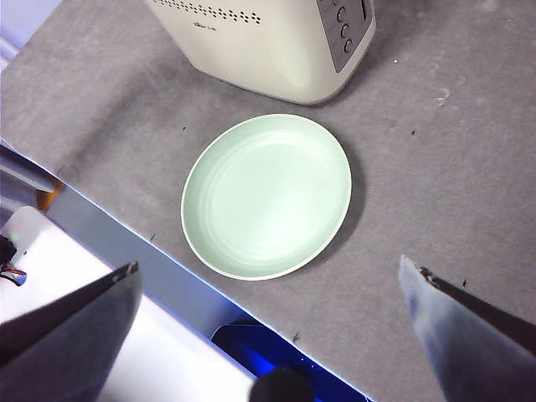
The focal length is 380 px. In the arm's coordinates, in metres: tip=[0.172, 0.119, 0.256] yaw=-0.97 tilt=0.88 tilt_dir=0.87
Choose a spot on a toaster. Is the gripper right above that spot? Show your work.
Toaster: pixel (293, 50)
Going straight down, the gripper lands at: (352, 347)
Offset right in the image: about -0.023 m
Offset up in the image: about 0.257 m
Image right, in the arm's axes = (cos(yaw), sin(yaw)) = (cos(-0.97), sin(-0.97)) = (0.565, -0.825)
Image up, in the arm's axes = (-sin(yaw), cos(yaw)) = (0.825, 0.565)
Move = offset right * image right + offset up * image up = -0.023 * (0.565, -0.825) + 0.257 * (0.825, 0.565) = (0.199, 0.164) m
Goal = tip + move = (0.172, 0.119) + (0.199, 0.164) = (0.371, 0.283) m
Distance to move = sqrt(0.199^2 + 0.164^2) = 0.258 m
Lined up (within 0.02 m)? 0.258 >= 0.02, so no
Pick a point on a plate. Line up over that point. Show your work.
Plate: pixel (266, 192)
Going straight down, the gripper lands at: (352, 347)
Offset right in the image: about -0.083 m
Offset up in the image: about 0.167 m
Image right, in the arm's axes = (cos(yaw), sin(yaw)) = (cos(-0.97), sin(-0.97)) = (0.565, -0.825)
Image up, in the arm's axes = (-sin(yaw), cos(yaw)) = (0.825, 0.565)
Move = offset right * image right + offset up * image up = -0.083 * (0.565, -0.825) + 0.167 * (0.825, 0.565) = (0.091, 0.163) m
Goal = tip + move = (0.172, 0.119) + (0.091, 0.163) = (0.263, 0.282) m
Distance to move = sqrt(0.091^2 + 0.163^2) = 0.187 m
Lined up before the move (within 0.02 m)? 0.187 >= 0.02, so no
